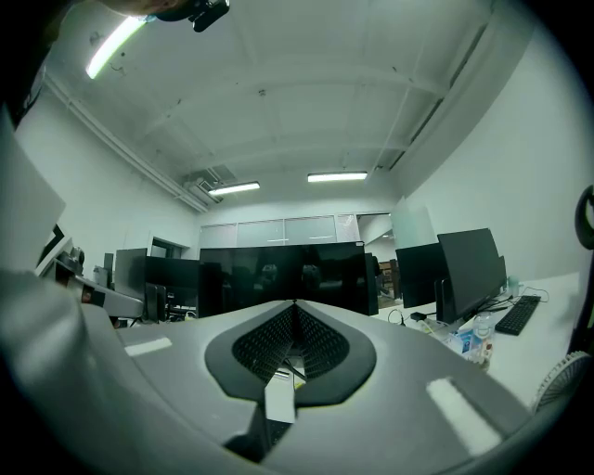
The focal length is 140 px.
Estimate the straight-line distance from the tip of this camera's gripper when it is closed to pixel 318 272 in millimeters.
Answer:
333

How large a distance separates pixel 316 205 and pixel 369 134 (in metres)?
1.910

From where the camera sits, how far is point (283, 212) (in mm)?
3233

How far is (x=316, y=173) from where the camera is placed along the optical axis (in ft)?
8.143

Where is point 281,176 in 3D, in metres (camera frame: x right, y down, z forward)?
(-0.414, -1.465, 3.468)

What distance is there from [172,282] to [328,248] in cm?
117.2

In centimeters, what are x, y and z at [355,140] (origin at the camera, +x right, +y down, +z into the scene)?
(113.0, -182.7, 235.1)

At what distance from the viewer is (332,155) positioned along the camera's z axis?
114.21 inches

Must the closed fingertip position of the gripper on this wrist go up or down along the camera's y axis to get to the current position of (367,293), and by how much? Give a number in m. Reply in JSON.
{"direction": "down", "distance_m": 0.137}

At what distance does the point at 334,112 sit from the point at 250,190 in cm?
262.3

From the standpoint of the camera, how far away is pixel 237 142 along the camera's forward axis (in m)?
2.396

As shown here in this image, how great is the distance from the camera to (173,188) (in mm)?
2306

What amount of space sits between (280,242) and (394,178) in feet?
10.849

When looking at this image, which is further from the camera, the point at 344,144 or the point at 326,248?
the point at 344,144

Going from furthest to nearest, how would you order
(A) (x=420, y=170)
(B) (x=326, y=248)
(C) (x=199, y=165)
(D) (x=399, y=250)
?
(C) (x=199, y=165) → (A) (x=420, y=170) → (D) (x=399, y=250) → (B) (x=326, y=248)

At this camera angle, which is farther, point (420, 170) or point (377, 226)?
point (377, 226)

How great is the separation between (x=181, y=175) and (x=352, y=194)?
4.295 meters

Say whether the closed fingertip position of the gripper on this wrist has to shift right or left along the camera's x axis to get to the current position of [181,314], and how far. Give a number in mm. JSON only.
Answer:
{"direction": "left", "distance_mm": 780}

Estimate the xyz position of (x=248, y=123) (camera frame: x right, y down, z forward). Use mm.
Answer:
(-875, -1940, 2034)

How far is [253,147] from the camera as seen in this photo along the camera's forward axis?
2510 millimetres

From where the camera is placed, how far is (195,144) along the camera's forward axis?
2.133 metres

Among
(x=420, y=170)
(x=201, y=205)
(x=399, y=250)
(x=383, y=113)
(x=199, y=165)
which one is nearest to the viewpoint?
(x=399, y=250)

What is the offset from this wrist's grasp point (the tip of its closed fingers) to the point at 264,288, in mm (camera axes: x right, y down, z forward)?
(-101, 125, 321)

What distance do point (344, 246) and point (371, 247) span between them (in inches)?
118.13

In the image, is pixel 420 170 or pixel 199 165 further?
pixel 199 165

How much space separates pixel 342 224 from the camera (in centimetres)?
300.2

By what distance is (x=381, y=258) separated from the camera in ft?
9.534
